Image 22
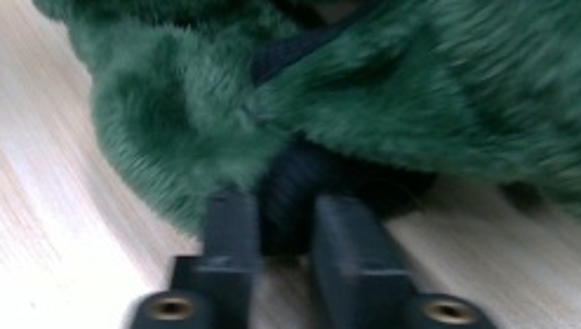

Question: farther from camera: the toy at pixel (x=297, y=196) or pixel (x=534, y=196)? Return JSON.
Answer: {"estimate": "pixel (x=534, y=196)"}

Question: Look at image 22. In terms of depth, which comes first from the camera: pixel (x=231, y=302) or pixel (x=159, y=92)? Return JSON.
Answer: {"estimate": "pixel (x=231, y=302)"}

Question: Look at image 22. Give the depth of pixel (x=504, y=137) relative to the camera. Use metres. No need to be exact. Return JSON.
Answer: {"estimate_m": 0.09}

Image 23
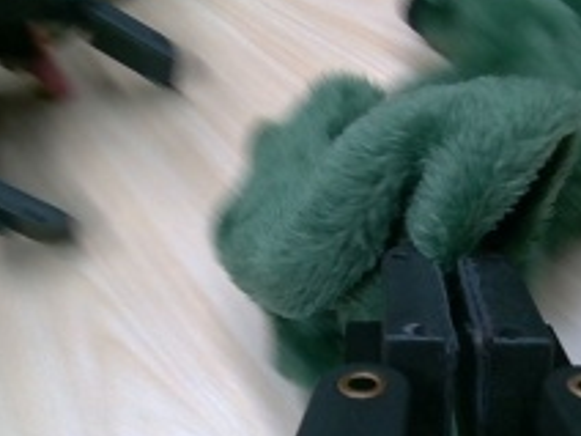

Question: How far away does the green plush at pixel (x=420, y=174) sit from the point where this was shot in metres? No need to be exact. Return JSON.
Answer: {"estimate_m": 0.11}

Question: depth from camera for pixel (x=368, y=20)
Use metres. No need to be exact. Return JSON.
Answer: {"estimate_m": 0.26}

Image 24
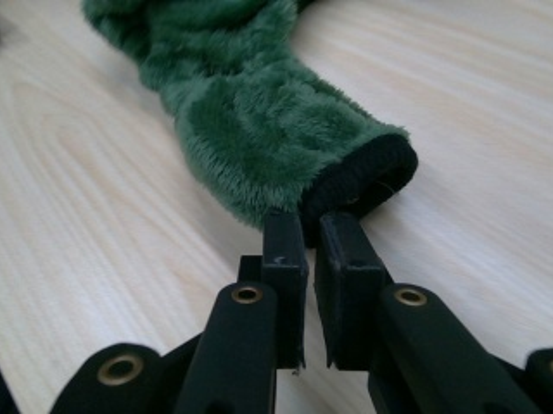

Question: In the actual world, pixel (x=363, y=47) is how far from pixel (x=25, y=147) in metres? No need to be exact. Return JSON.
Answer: {"estimate_m": 0.17}

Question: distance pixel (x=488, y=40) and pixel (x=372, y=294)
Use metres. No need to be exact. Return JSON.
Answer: {"estimate_m": 0.14}

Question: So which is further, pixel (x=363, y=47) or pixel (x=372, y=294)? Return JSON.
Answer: {"estimate": "pixel (x=363, y=47)"}

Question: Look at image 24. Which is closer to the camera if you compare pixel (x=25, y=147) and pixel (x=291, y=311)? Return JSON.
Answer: {"estimate": "pixel (x=291, y=311)"}

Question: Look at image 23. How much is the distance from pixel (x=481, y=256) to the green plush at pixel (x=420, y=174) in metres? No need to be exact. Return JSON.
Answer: {"estimate_m": 0.02}

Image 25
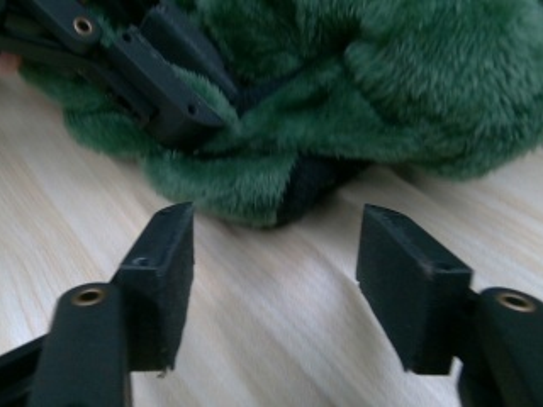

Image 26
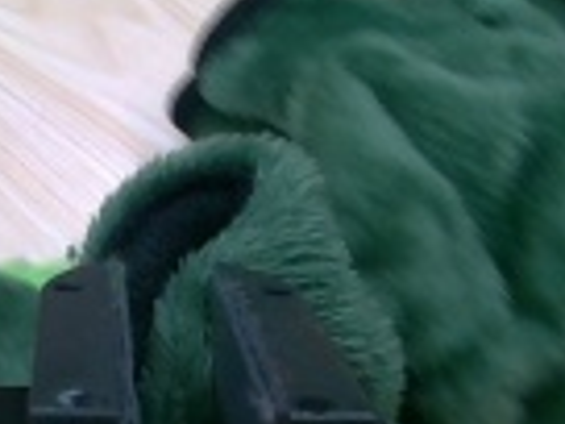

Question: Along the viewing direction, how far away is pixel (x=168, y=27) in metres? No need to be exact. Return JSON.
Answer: {"estimate_m": 0.28}

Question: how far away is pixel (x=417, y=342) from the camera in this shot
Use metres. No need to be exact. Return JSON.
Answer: {"estimate_m": 0.16}

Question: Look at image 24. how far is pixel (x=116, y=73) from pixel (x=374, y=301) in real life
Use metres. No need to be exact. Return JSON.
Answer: {"estimate_m": 0.18}

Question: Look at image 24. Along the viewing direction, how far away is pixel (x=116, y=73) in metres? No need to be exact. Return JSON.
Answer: {"estimate_m": 0.19}

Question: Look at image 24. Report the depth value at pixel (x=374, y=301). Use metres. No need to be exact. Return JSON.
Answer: {"estimate_m": 0.07}

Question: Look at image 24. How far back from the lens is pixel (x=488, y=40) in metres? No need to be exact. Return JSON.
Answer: {"estimate_m": 0.16}

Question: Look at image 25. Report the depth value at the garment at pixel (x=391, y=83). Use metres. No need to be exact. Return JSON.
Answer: {"estimate_m": 0.10}

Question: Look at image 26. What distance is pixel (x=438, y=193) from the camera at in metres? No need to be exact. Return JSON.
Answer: {"estimate_m": 0.17}

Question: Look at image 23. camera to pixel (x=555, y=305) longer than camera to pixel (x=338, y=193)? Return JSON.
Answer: {"estimate": true}

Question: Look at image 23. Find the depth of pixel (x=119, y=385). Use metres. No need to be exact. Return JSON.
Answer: {"estimate_m": 0.20}

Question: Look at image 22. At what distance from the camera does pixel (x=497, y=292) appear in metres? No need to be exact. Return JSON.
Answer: {"estimate_m": 0.11}

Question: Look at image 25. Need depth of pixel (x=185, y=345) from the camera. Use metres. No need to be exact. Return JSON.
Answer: {"estimate_m": 0.11}

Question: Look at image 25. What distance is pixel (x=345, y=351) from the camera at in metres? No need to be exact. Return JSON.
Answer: {"estimate_m": 0.11}

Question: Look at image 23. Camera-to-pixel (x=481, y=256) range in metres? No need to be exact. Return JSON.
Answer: {"estimate_m": 0.09}

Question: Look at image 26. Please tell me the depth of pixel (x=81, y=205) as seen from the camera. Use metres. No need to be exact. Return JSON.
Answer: {"estimate_m": 0.24}

